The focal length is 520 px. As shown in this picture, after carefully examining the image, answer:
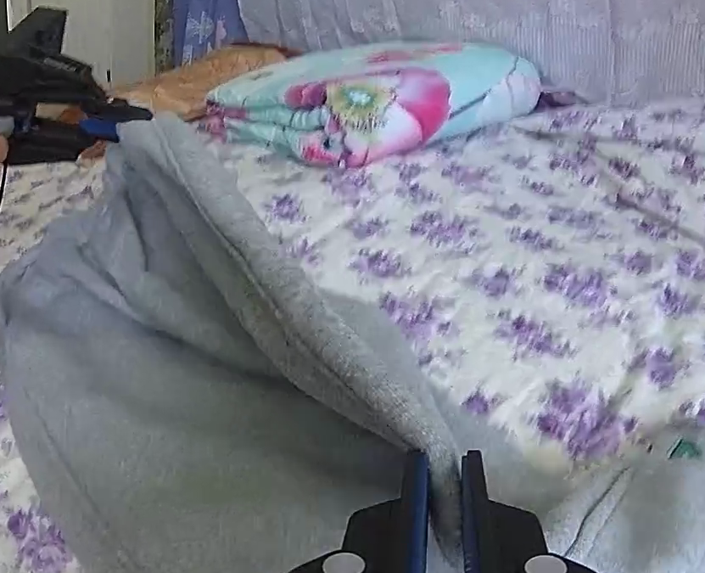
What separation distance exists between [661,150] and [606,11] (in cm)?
28.3

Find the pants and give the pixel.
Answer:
(170, 367)

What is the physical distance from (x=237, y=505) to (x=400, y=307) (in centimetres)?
22.8

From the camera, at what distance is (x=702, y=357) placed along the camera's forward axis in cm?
33.0

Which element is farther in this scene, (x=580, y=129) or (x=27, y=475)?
(x=580, y=129)

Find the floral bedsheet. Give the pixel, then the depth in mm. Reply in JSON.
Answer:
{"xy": [696, 283], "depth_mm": 421}

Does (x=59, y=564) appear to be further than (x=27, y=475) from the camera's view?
No

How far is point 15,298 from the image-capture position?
0.385m

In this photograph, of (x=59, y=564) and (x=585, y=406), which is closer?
(x=59, y=564)

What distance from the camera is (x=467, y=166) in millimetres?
690

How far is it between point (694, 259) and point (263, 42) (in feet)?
4.067

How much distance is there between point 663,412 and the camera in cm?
28.7

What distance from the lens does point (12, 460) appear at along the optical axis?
289 mm

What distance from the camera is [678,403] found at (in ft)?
0.961

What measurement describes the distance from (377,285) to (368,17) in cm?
86.1

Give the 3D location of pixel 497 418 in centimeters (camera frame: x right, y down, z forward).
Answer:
(8.6, 7.9, 29.7)

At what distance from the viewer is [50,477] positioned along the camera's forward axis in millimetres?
263

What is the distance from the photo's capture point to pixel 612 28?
0.701 m

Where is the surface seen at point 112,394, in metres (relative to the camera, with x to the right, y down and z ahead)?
(-0.153, 0.063, 0.299)

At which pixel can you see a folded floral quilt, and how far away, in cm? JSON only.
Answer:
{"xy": [383, 104], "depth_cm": 66.1}
